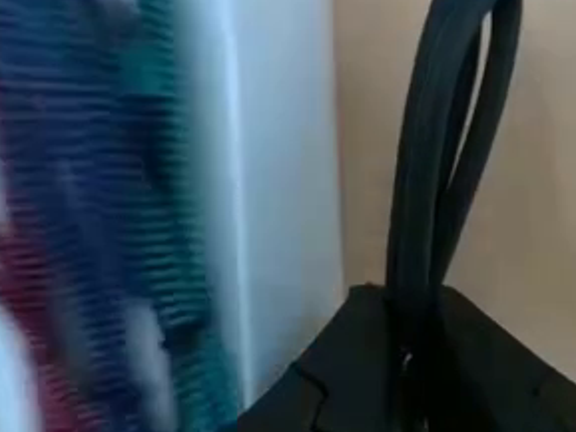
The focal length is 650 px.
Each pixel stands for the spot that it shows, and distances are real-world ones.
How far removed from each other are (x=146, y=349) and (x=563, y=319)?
8.3cm

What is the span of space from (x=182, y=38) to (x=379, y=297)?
65 millimetres

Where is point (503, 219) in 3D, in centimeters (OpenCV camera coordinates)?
(4.0, 0.1, 11.7)

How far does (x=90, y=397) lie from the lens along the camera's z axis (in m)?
0.143

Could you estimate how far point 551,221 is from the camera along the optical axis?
11.4cm

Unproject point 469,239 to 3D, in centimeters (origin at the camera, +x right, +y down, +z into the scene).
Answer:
(3.4, 0.4, 11.9)

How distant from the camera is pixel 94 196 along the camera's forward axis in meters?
0.133

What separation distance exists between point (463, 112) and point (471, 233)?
30mm

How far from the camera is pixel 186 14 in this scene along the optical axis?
126mm

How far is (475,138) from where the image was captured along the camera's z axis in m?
0.104

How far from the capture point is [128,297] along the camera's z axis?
136mm

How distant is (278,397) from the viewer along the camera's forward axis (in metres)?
0.069

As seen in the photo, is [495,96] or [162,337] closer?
[495,96]

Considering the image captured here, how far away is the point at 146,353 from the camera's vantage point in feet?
0.449

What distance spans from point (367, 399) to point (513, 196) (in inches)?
2.45

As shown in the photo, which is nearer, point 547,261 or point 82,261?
point 547,261

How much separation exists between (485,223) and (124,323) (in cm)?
7.6

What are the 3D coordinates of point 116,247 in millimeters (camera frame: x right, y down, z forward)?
(-35, 6, 134)

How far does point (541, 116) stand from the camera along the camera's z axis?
0.111m

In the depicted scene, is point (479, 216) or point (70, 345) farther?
point (70, 345)

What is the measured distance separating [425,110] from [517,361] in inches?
1.48
